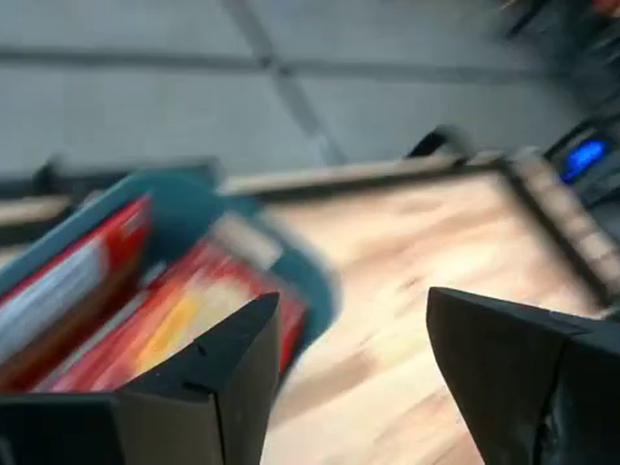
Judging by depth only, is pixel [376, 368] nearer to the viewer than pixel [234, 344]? no
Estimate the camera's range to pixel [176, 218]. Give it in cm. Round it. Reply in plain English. Pixel [176, 218] has a depth from the camera of 33 centimeters.
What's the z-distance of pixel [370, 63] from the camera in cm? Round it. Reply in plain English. Pixel [370, 63] has a depth from the camera of 247 centimeters.
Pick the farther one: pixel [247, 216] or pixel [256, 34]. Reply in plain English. Out of pixel [247, 216] and pixel [256, 34], the one further from the camera is pixel [256, 34].
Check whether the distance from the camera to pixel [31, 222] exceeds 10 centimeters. yes
